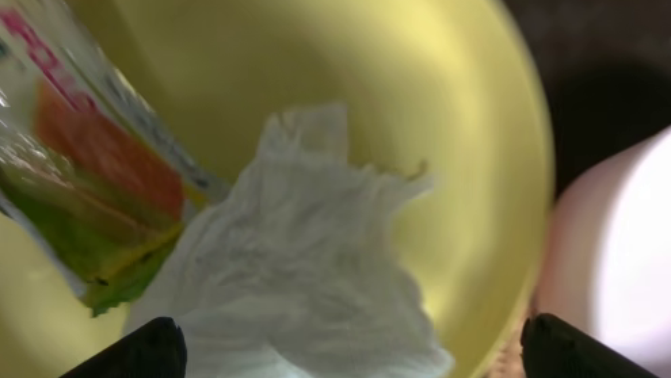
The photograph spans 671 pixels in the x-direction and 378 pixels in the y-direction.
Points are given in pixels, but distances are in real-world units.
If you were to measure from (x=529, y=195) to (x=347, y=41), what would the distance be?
0.275 feet

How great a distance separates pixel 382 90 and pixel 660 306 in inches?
5.66

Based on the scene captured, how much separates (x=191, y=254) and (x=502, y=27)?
0.12 m

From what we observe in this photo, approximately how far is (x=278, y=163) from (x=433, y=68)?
0.07 meters

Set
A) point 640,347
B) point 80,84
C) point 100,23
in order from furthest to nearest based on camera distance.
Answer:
point 640,347 → point 100,23 → point 80,84

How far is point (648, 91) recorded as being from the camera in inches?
7.17

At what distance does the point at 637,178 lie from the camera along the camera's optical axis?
0.401 ft

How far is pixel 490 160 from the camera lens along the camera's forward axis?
15.8 cm

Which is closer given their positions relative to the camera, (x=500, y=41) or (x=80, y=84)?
(x=80, y=84)

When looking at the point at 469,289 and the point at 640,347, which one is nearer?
the point at 469,289

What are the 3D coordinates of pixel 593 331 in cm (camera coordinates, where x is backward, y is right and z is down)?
(-11.9, 7.1, 3.9)

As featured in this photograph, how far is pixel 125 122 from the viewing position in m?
0.12

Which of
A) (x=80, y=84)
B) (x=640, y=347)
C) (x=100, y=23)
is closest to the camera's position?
(x=80, y=84)

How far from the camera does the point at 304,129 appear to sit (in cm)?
14.2

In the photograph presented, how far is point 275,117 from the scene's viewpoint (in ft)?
0.46

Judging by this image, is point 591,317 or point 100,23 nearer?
point 591,317

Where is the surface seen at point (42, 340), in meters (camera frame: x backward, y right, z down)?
(-0.126, -0.083, 0.043)

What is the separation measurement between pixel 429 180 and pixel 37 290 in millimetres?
129

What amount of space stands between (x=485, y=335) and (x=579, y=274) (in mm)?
35

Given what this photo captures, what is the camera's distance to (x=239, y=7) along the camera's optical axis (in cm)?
15.3

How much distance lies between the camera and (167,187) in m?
0.13

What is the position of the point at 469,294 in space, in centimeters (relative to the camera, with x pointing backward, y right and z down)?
(-15.0, 4.6, 3.6)

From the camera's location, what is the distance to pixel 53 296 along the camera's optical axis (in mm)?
132
